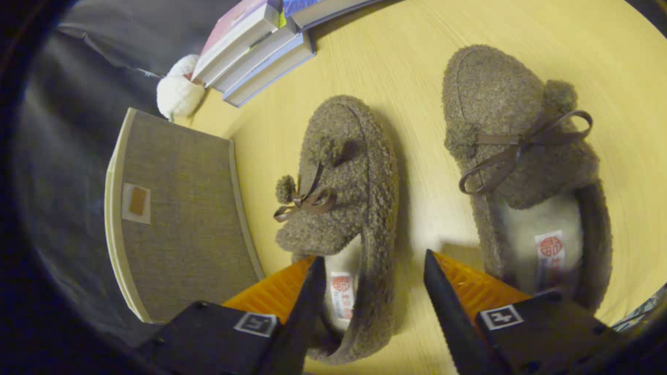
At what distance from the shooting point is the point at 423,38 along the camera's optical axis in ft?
0.662

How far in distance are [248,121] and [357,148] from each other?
0.246 m

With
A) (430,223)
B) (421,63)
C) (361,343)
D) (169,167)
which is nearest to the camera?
(361,343)

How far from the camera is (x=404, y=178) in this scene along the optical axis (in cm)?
19.2

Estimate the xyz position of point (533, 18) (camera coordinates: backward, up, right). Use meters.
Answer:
(-0.127, 0.215, 0.213)

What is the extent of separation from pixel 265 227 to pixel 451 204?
202mm

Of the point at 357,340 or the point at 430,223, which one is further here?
the point at 430,223

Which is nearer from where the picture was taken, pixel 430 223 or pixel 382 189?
pixel 382 189

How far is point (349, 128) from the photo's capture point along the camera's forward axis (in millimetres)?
163

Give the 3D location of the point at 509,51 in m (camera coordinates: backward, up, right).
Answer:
(-0.148, 0.149, 0.164)

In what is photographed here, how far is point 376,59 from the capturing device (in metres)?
0.230

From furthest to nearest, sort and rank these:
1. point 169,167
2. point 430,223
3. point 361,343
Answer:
point 169,167, point 430,223, point 361,343

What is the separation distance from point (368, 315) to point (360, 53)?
296 millimetres

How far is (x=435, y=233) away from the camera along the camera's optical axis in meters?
0.171

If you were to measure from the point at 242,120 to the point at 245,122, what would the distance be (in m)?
0.015

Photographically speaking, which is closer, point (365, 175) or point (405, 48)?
point (365, 175)

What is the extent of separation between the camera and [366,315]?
0.400 feet

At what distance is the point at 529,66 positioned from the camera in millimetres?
137

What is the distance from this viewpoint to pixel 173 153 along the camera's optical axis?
241mm

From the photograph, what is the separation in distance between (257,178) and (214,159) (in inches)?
2.95

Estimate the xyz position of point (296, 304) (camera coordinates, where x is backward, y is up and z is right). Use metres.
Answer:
(-0.094, -0.059, -0.018)

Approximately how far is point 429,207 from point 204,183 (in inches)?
9.98

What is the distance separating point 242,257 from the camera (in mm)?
265
